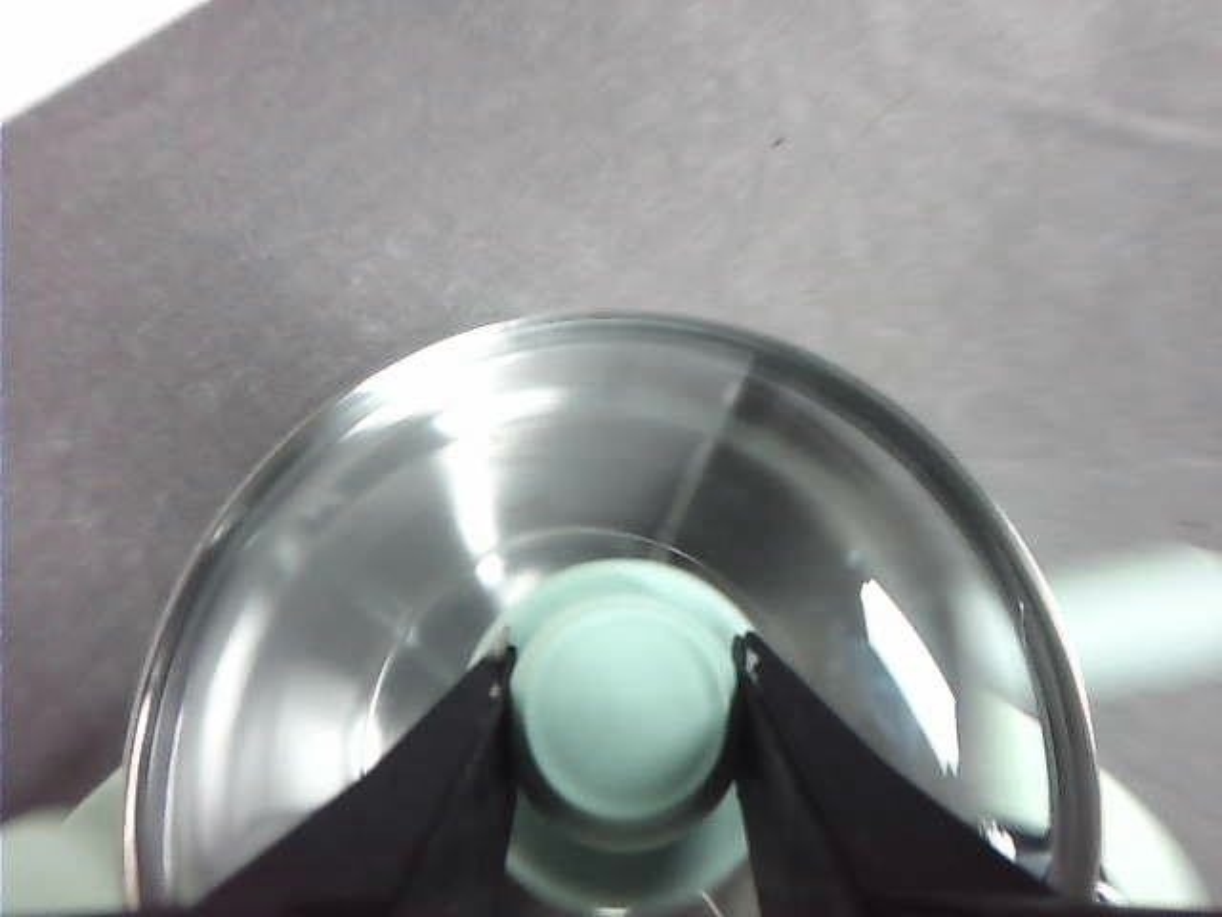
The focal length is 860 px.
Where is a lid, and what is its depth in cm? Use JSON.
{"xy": [520, 453], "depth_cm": 20.0}
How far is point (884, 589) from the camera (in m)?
0.186
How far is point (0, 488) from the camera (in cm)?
33.2
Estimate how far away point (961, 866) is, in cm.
7.1
